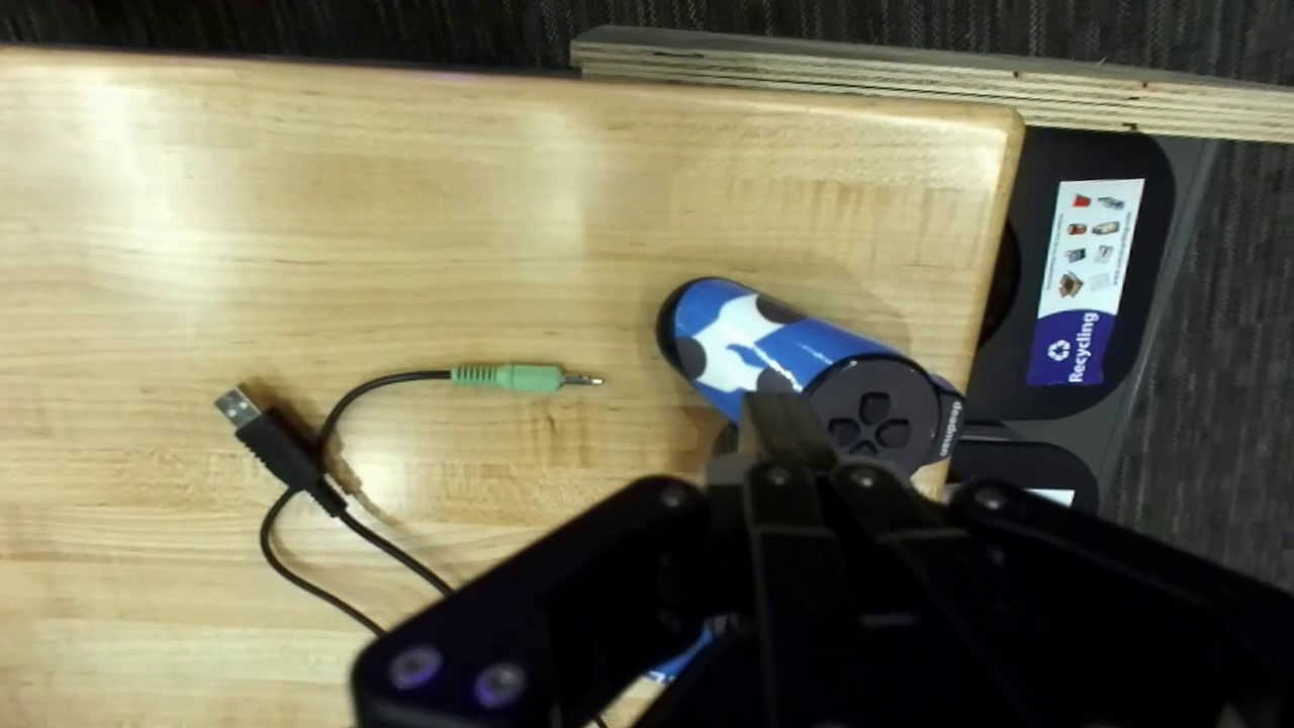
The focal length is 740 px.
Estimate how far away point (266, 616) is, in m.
0.294
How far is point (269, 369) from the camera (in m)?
0.258
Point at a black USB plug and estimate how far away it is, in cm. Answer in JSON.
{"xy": [278, 450], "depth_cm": 25.4}
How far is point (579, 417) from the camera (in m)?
0.262
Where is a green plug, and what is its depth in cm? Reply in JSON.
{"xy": [511, 377], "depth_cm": 24.8}
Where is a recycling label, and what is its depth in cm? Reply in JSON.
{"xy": [1084, 288], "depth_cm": 72.9}
